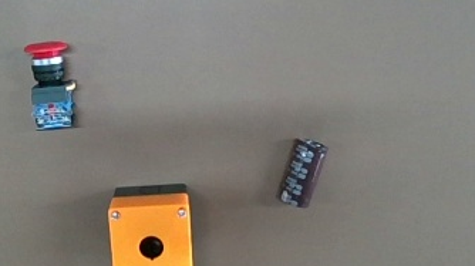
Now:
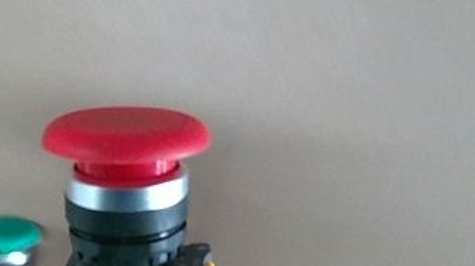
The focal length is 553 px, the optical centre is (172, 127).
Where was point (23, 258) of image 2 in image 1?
out of view
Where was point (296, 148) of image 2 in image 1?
out of view
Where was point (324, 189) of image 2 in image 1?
out of view
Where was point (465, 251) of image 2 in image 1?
out of view
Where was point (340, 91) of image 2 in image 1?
out of view
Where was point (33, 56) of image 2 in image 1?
out of view
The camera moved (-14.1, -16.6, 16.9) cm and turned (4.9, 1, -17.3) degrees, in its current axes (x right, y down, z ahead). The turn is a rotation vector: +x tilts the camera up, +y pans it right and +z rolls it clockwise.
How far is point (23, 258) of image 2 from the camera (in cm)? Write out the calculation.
Same point in image 1: out of view, so can't triangulate
Estimated depth ≈ 32.9 cm
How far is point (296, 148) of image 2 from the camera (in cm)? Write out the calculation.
Same point in image 1: out of view, so can't triangulate
Estimated depth ≈ 34.1 cm
